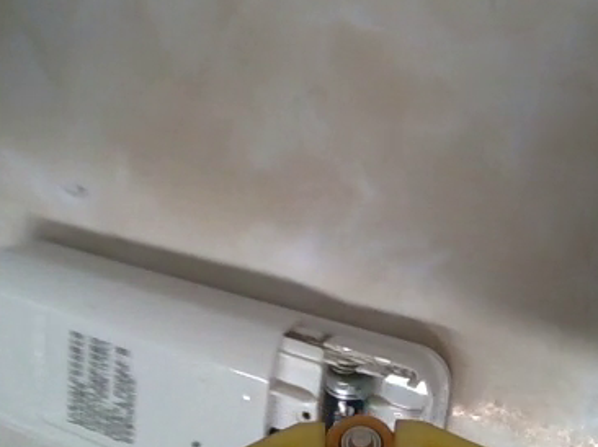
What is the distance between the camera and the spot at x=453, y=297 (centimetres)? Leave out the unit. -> 13.9
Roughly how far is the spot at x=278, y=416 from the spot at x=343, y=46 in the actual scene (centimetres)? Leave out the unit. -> 8.4
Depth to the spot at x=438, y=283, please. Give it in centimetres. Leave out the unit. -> 14.0
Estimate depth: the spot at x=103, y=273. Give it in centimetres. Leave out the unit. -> 17.0
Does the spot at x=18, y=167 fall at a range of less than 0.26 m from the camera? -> Yes
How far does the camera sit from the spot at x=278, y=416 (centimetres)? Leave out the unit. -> 14.5
